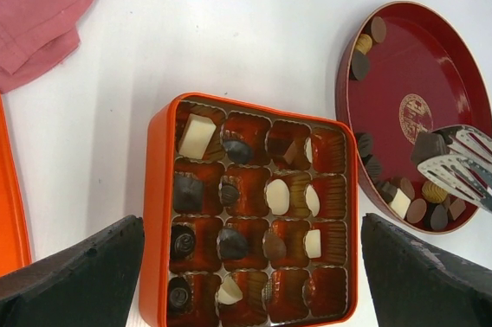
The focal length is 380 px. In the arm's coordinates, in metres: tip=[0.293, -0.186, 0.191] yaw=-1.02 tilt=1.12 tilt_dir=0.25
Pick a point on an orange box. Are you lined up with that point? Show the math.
Orange box: pixel (297, 287)
Spot straight below the gripper: (157, 228)
Offset right in the picture ≈ 0.132 m
Offset up in the picture ≈ -0.051 m
Picture right, in the arm's axes = (cos(yaw), sin(yaw)) = (cos(-1.02), sin(-1.02)) = (0.523, -0.852)
Picture up, in the arm's axes = (-sin(yaw), cos(yaw)) = (0.852, 0.523)
Move = offset right · picture right + offset up · picture up = 0.132 · (0.523, -0.852) + (-0.051) · (0.852, 0.523) = (0.026, -0.139) m
Goal = tip + move = (0.293, -0.186) + (0.026, -0.139) = (0.319, -0.325) m
Length of the move = √(0.026² + (-0.139)²) = 0.141 m
Lined up (within 0.02 m)? 0.141 ≥ 0.02, so no
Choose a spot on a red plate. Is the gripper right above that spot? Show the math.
Red plate: pixel (419, 92)
Spot straight below the gripper: (157, 228)
Offset right in the picture ≈ 0.364 m
Offset up in the picture ≈ 0.185 m
Picture right, in the arm's axes = (cos(yaw), sin(yaw)) = (cos(-1.02), sin(-1.02)) = (0.523, -0.852)
Picture up, in the arm's axes = (-sin(yaw), cos(yaw)) = (0.852, 0.523)
Move = offset right · picture right + offset up · picture up = 0.364 · (0.523, -0.852) + 0.185 · (0.852, 0.523) = (0.348, -0.213) m
Goal = tip + move = (0.293, -0.186) + (0.348, -0.213) = (0.641, -0.399) m
Length of the move = √(0.348² + (-0.213)²) = 0.408 m
Lined up (within 0.02 m)? 0.408 ≥ 0.02, so no
